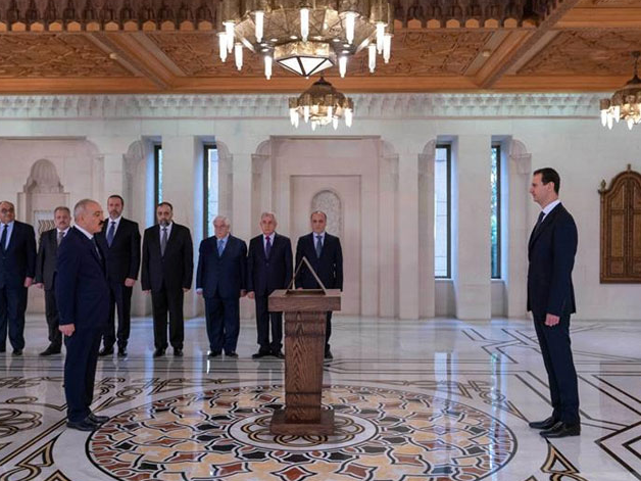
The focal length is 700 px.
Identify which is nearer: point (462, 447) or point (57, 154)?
point (462, 447)

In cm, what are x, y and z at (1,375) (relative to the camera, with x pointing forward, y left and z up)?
(670, 307, -130)

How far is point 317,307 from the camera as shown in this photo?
4.73 meters

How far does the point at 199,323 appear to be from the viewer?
1142 centimetres

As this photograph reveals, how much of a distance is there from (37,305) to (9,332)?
515 centimetres

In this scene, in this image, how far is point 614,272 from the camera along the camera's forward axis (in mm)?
11990

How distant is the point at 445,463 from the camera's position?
13.6ft

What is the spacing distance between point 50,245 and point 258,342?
2.58 meters

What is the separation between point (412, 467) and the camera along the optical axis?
160 inches

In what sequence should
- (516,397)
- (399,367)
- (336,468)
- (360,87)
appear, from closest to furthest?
(336,468), (516,397), (399,367), (360,87)

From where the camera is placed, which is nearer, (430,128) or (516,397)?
(516,397)

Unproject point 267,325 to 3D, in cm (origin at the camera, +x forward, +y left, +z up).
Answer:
(781, 59, -95)

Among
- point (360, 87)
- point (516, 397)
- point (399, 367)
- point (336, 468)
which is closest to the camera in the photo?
point (336, 468)

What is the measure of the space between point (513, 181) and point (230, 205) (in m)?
5.06

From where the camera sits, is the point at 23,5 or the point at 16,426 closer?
the point at 16,426

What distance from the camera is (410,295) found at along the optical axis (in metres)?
12.0

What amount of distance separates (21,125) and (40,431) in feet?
28.0

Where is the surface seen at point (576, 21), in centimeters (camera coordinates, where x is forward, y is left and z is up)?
(799, -291, 248)

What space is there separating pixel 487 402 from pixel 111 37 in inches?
246

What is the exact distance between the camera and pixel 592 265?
12.0 meters

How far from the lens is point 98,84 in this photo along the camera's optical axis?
11.5 m

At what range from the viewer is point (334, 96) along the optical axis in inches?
351

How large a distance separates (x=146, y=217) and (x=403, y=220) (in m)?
4.61
